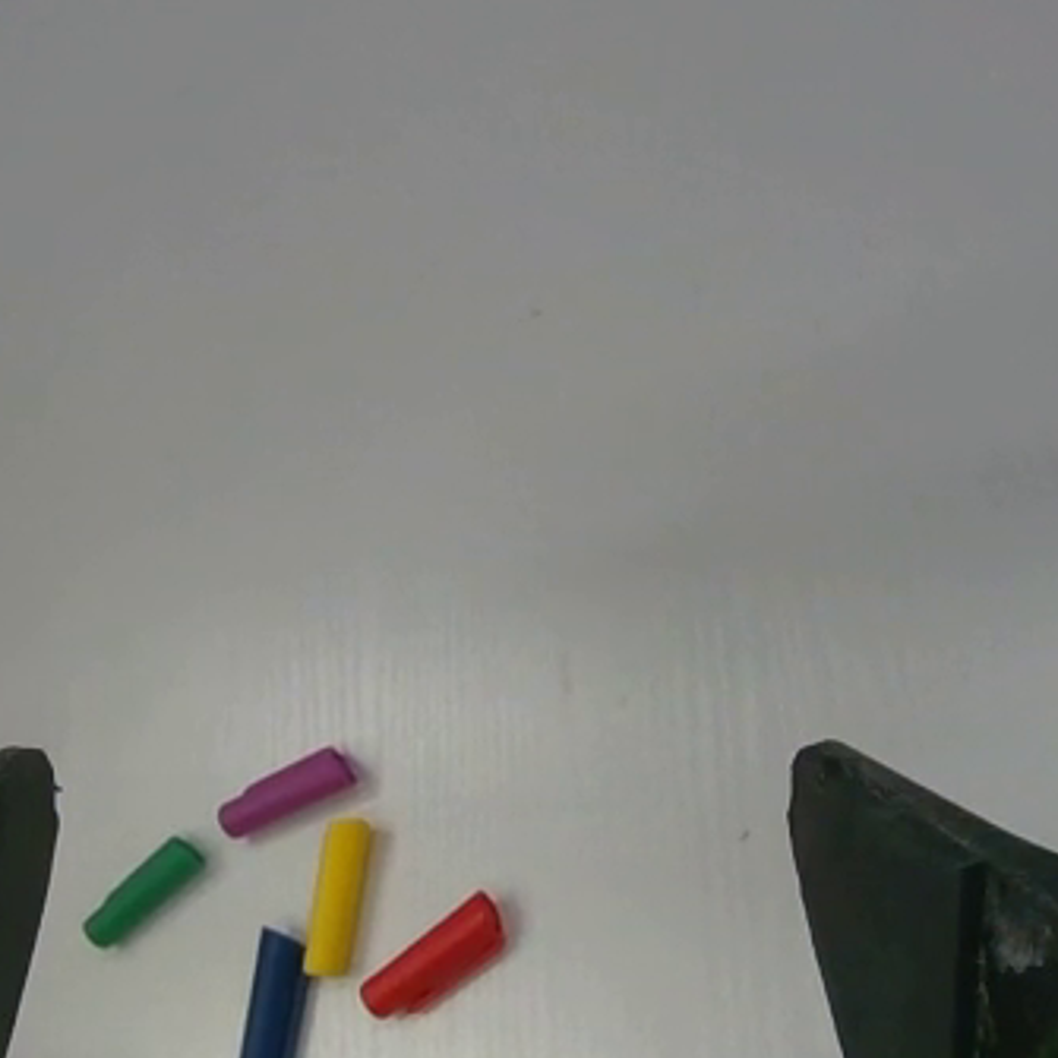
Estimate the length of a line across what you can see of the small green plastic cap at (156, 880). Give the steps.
True size ≈ 4.2 cm
Opposite edges: (89, 939), (194, 847)
Apparent size = √((194 − 89)² + (939 − 847)²) = 140 px
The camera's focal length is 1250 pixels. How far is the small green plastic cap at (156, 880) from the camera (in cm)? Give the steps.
Depth = focal length × true size ÷ apparent size = 1250 × 4.2 ÷ 140 = 37.5 cm
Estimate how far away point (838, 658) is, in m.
0.292
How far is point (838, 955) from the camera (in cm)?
13.3
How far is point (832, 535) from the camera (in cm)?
30.1
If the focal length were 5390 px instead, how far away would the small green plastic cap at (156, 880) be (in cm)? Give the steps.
Depth = focal length × true size ÷ apparent size = 5390 × 4.2 ÷ 140 = 161.7 cm
